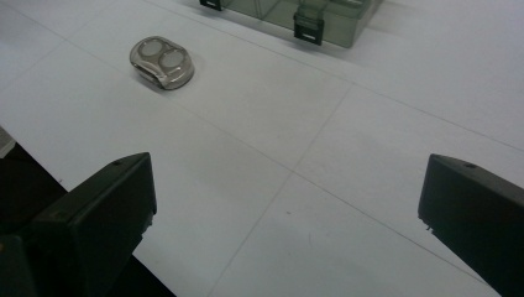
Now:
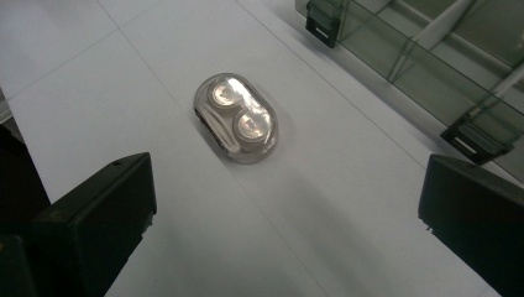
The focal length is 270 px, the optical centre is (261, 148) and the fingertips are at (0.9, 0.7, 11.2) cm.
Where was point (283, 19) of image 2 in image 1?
[185, 4]
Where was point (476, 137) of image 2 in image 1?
[307, 25]
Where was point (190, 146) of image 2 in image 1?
[135, 92]
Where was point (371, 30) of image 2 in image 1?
out of view
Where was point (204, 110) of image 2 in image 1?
[139, 62]
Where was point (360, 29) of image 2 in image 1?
out of view
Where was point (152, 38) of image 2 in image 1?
[93, 39]
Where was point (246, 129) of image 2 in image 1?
[169, 63]
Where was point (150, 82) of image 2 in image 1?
[96, 64]
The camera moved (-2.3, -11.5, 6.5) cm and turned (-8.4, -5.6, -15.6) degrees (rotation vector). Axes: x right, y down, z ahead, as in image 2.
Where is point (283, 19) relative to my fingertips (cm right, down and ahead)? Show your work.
Match in image 1: (185, 4)
Lens distortion: small
Corrected for the turn = (185, 4) rotated by (8.4, 5.6, 15.6) degrees = (257, -62)
Disparity in y = -62 − 19 = -81 px
Pixels from centre = -62 − 148 = -210 px
Depth = (focal length × move down − pixels from centre × move ahead) ÷ disparity = (270 × (-11.5) − (-210) × 6.5) ÷ (-81) = (-3105 − (-1365)) ÷ (-81) = -1740 ÷ (-81) = 21.5 cm
Right of the camera = (x − centre x) × depth ÷ focal length = (283 − 261) × 21.5 ÷ 270 = 1.8 cm
Down from the camera = (y − centre y) × depth ÷ focal length = (19 − 148) × 21.5 ÷ 270 = -10.3 cm
From the fingertips = (right, down, depth) − fingertips = (1.8, -10.3, 21.5) − (0.9, 0.7, 11.2) = (0.9, -11.0, 10.3) cm
Between the fingers? no
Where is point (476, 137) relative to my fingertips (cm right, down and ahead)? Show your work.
Match in image 1: (307, 25)
Lens distortion: small
Corrected for the turn = (307, 25) rotated by (8.4, 5.6, 15.6) degrees = (380, -7)
Disparity in y = -7 − 137 = -144 px
Pixels from centre = -7 − 148 = -155 px
Depth = (focal length × move down − pixels from centre × move ahead) ÷ disparity = (270 × (-11.5) − (-155) × 6.5) ÷ (-144) = (-3105 − (-1007.5)) ÷ (-144) = -2097.5 ÷ (-144) = 14.6 cm
Right of the camera ≈ 11.8 cm
Down from the camera ≈ -0.5 cm
From the fingertips = (right, down, depth) − fingertips = (11.8, -0.5, 14.6) − (0.9, 0.7, 11.2) = (10.9, -1.2, 3.4) cm
Between the fingers? no
